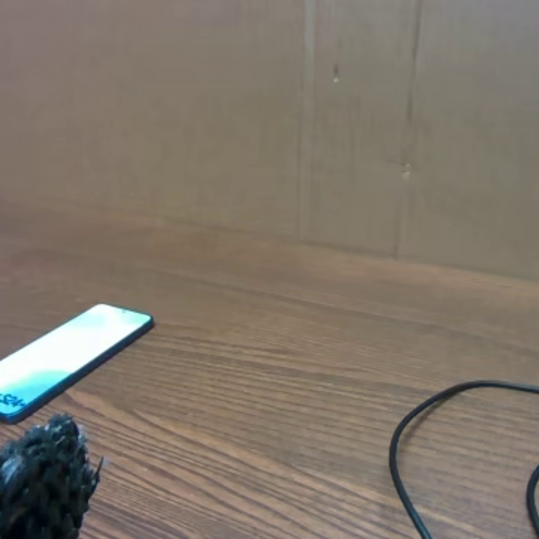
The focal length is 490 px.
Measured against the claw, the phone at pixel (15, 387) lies left.
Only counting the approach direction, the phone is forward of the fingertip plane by 24.3 cm.
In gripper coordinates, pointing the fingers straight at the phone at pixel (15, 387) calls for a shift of 26.2 cm left and 18.0 cm down.
